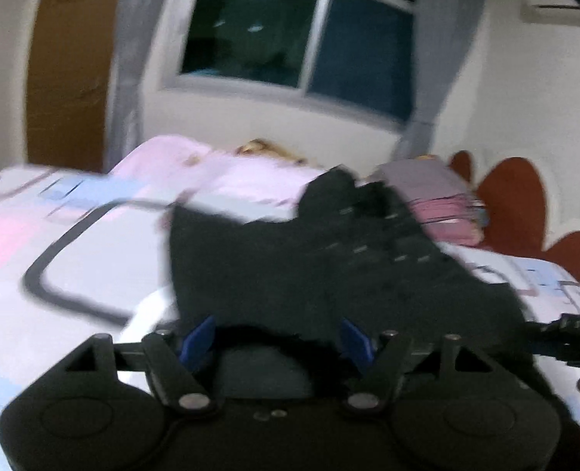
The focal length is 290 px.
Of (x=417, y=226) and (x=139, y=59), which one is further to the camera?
(x=139, y=59)

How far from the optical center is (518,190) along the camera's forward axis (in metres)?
1.14

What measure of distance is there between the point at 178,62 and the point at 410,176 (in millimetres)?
1498

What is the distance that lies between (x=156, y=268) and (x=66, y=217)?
192mm

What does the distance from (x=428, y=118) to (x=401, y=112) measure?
7.19 inches

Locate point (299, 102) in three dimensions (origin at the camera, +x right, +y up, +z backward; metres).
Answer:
(0.058, 0.808, -1.618)

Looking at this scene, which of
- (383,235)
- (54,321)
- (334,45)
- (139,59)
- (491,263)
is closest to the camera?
(54,321)

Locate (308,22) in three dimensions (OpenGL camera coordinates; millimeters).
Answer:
(119, 1302, -1394)

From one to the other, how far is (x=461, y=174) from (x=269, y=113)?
4.213 ft

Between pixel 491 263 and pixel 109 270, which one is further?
pixel 491 263

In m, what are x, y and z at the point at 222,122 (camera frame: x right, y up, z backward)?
(-0.395, 0.682, -1.599)

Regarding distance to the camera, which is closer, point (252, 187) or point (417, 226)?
point (417, 226)

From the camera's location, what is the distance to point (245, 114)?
1602 mm

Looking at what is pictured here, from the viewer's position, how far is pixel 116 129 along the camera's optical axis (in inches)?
54.07

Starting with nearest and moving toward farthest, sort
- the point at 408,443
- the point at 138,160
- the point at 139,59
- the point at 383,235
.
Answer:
the point at 408,443
the point at 383,235
the point at 138,160
the point at 139,59

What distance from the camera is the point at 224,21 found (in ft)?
4.42

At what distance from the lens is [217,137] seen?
1.63m

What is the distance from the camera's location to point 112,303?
0.24 m

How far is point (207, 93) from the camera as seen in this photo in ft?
4.99

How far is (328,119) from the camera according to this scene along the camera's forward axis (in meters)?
1.67

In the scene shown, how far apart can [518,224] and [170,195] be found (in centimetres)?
152.6

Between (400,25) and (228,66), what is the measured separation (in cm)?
114.0

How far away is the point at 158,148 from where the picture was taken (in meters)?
0.92
